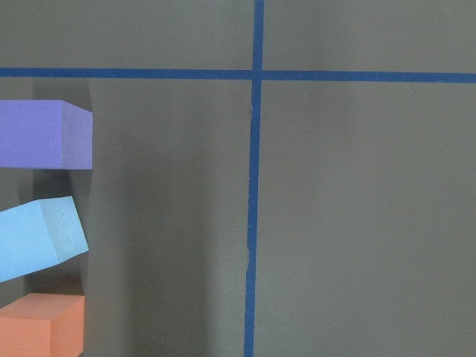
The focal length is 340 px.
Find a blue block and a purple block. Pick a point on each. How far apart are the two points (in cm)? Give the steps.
Blue block: pixel (42, 234), depth ~ 31.0 cm
Purple block: pixel (45, 134), depth ~ 30.8 cm
Difference across the image ~ 9.1 cm
Depth difference = 31.0 - 30.8 = 0.2 cm
Distance = sqrt(difference across the image**2 + depth difference**2) = sqrt(9.1**2 + 0.2**2) = 9.1 cm
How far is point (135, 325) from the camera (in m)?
0.369
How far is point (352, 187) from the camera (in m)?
0.360
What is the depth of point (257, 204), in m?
0.363
